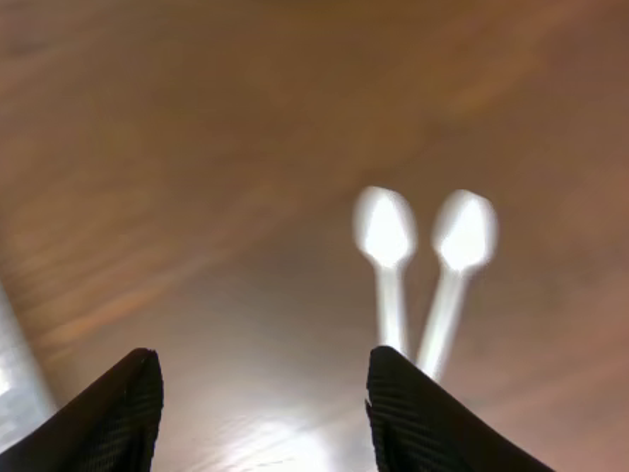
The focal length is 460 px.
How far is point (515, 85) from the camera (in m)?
0.37
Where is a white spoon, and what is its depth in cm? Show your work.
Position in the image: (465, 222)
Endpoints: (442, 373), (471, 194)
Size in pixels = √((471 − 442)² + (373 − 194)²) = 181 px
Real size ≈ 15.0 cm
Distance from the camera = focal length × real size ÷ size in pixels = 460 × 15.0 ÷ 181 = 38.1 cm
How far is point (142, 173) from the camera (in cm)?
39.6
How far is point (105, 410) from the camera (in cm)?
6.6
